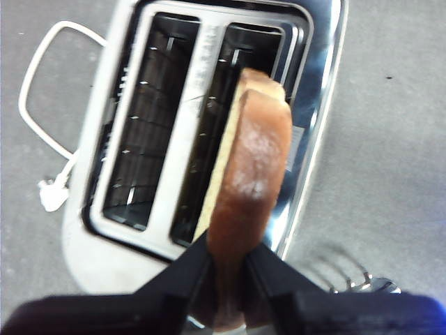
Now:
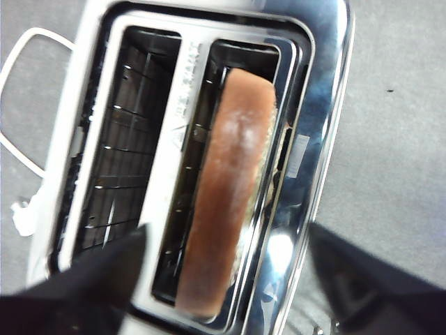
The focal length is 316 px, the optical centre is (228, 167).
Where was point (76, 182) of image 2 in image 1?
[107, 148]
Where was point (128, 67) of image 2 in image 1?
[154, 48]
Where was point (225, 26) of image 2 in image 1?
[237, 12]
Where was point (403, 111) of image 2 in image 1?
[401, 96]
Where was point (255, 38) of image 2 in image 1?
[262, 21]
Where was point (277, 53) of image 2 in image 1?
[281, 34]
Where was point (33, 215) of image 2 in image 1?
[59, 192]
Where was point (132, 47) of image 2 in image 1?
[158, 32]
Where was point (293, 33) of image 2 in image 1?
[294, 16]
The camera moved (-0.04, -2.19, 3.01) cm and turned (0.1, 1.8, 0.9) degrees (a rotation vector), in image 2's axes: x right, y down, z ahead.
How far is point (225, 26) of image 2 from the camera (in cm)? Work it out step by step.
In image 1: (237, 12)
Lens distortion: small
Corrected for the turn = (237, 12) rotated by (-0.1, -1.8, -0.9) degrees = (225, 13)
Parallax in y = 13 - 26 = -13 px
Pixels from centre = 13 - 167 = -154 px
Depth = (focal length * move down - pixels from centre * move ahead) / parallax = (316 * (-2.19) - (-154) * 3.01) / (-13) = (-692.04 - (-463.54)) / (-13) = -228.5 / (-13) = 17.6 cm
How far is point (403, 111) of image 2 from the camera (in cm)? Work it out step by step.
In image 1: (401, 96)
Lens distortion: small
Corrected for the turn = (401, 96) rotated by (-0.1, -1.8, -0.9) degrees = (387, 95)
Parallax in x = 387 - 403 = -16 px
Pixels from centre = 387 - 228 = 159 px
Depth = (focal length * move right - pixels from centre * move ahead) / parallax = (316 * (-0.04) - 159 * 3.01) / (-16) = (-12.64 - 478.59) / (-16) = -491.23 / (-16) = 30.7 cm
